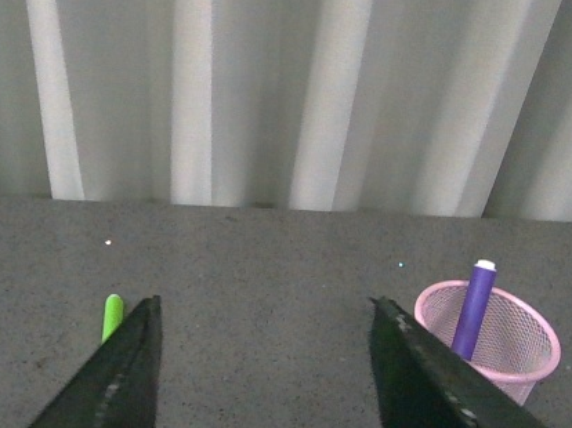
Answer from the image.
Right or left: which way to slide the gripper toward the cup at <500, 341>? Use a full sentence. Relative to the gripper, the cup at <500, 341> is on the right.
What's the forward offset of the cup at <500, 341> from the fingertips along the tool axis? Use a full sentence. Ignoring sideways offset, the cup at <500, 341> is ahead of the fingertips along the gripper's axis by 0.220 m.
